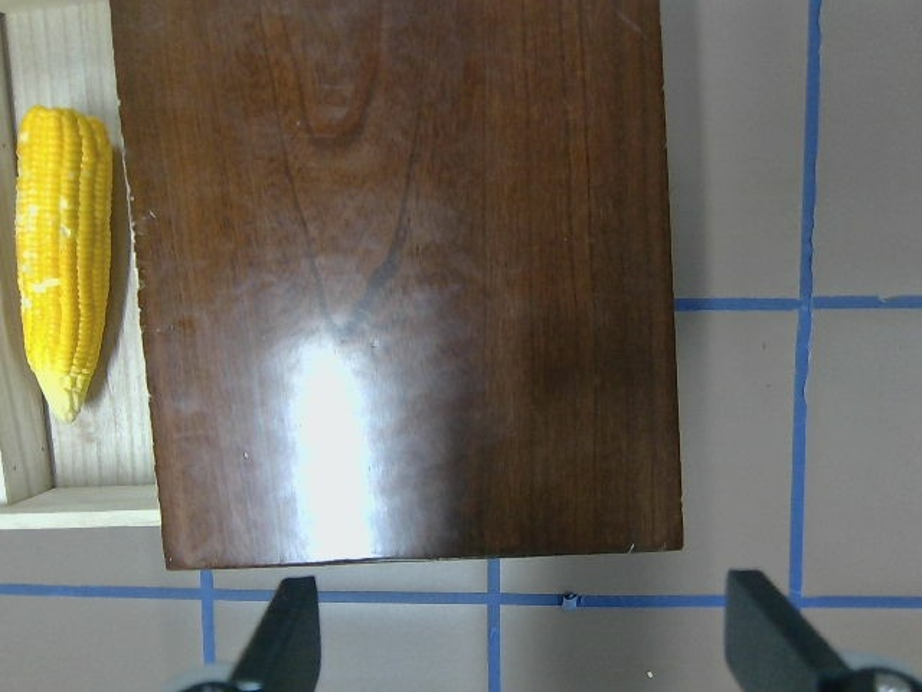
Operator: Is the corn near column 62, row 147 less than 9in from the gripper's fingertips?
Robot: No
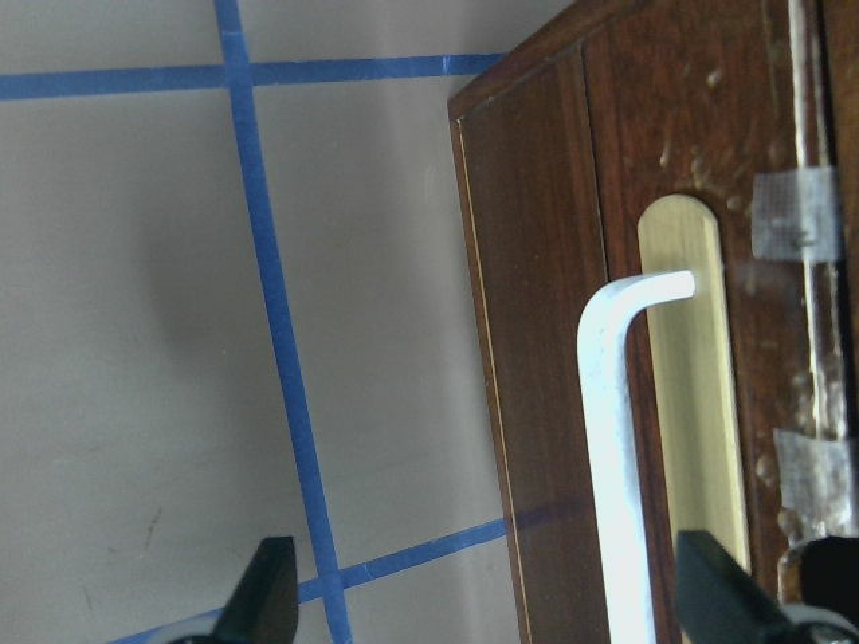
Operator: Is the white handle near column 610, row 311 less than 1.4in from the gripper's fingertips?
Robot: No
